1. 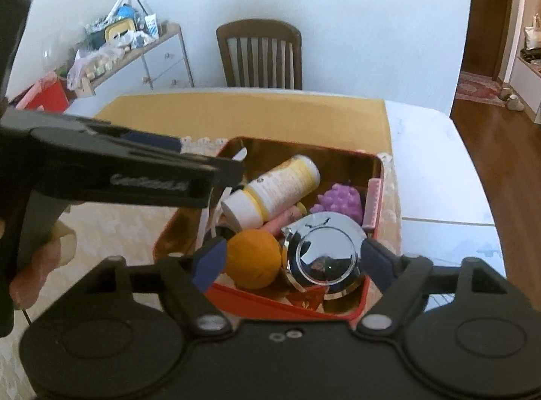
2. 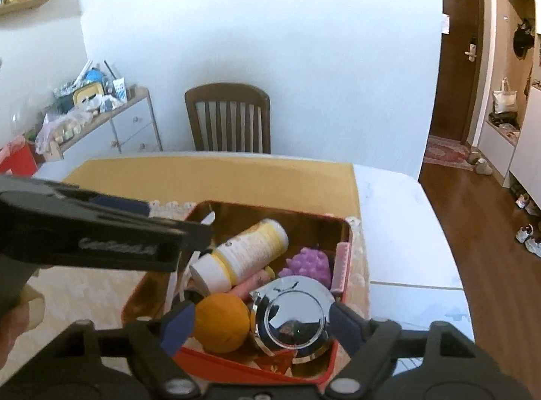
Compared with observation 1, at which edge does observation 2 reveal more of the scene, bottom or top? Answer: top
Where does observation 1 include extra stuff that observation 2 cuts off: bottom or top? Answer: bottom
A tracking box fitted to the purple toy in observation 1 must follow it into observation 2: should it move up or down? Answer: down
